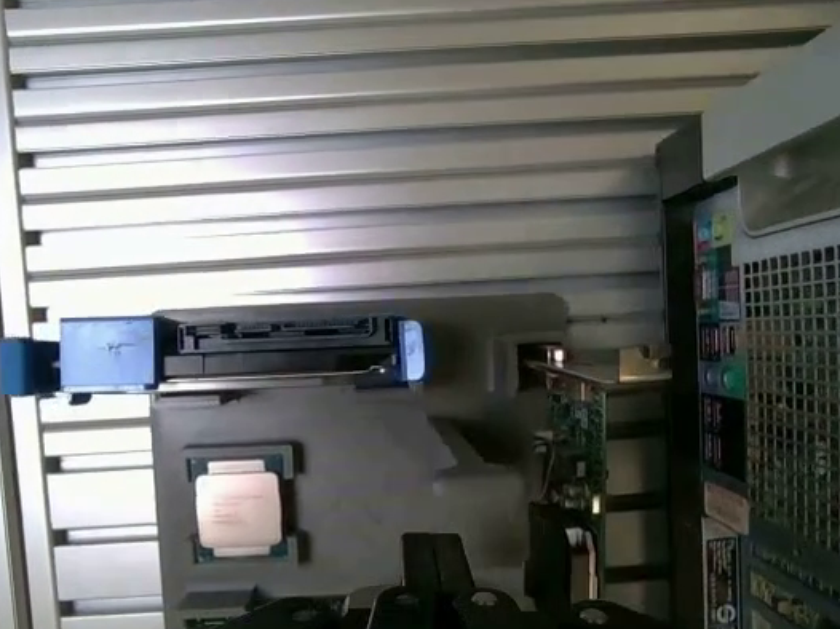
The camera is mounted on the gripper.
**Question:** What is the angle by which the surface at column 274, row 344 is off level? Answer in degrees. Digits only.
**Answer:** 3

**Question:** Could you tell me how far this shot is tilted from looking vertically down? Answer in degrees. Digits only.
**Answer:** 4

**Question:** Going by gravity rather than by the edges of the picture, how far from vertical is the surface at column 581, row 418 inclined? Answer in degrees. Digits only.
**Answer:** 9

